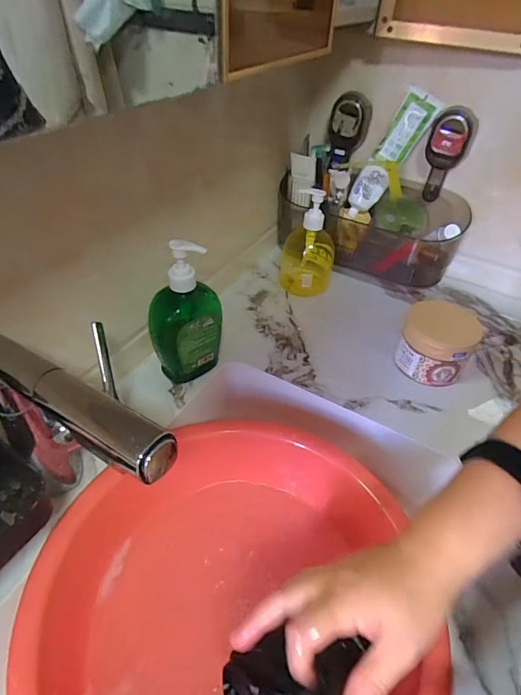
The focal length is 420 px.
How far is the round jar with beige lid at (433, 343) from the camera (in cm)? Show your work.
Edges: (452, 302), (424, 385)
Physical span ≈ 12.0 cm
Span in the image = √((452 - 424)² + (385 - 302)²) = 88 px
Distance from the camera = focal length × physical span / span in the image = 420 × 12.0 / 88 = 57.3 cm
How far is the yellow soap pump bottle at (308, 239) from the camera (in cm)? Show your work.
Edges: (321, 189), (299, 297)
Physical span ≈ 18.0 cm
Span in the image = √((321 - 299)² + (297 - 189)²) = 110 px
Distance from the camera = focal length × physical span / span in the image = 420 × 18.0 / 110 = 68.7 cm
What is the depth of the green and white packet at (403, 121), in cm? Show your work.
Edges: (423, 91), (384, 162)
Physical span ≈ 12.5 cm
Span in the image = √((423 - 384)² + (162 - 91)²) = 81 px
Distance from the camera = focal length × physical span / span in the image = 420 × 12.5 / 81 = 64.8 cm
